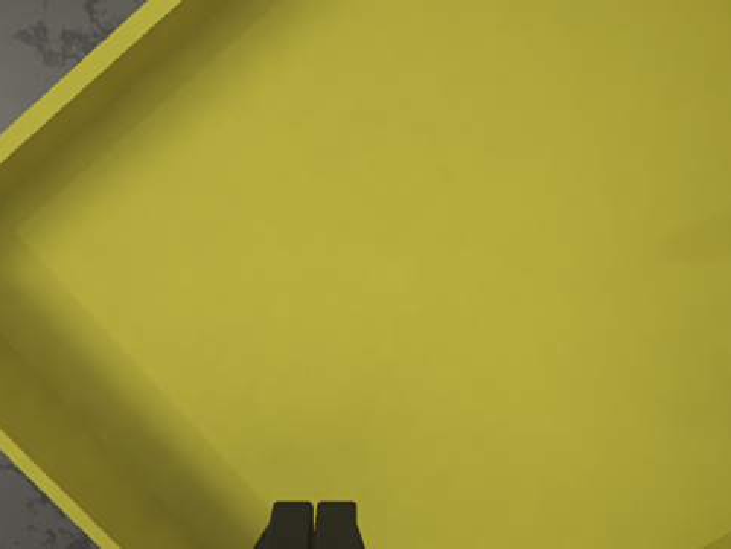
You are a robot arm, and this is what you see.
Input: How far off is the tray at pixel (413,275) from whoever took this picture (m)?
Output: 0.220m
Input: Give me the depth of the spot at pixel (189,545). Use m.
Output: 0.246m
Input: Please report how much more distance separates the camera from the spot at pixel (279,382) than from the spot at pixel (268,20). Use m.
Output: 0.035m
